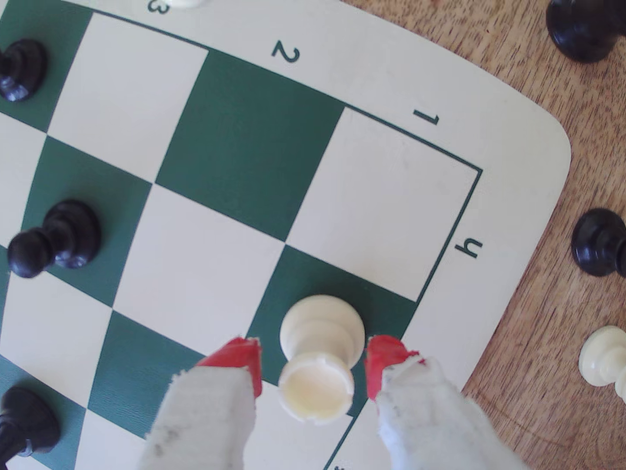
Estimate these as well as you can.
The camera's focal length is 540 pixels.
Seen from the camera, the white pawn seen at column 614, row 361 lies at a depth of 0.124 m.
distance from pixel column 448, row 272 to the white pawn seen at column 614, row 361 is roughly 0.057 m
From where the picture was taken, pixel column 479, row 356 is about 0.135 m away.
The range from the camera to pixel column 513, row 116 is 0.124 m.
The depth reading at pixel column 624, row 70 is 0.120 m.
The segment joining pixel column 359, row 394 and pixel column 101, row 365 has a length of 0.074 m.
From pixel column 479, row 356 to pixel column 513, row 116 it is 0.064 m.
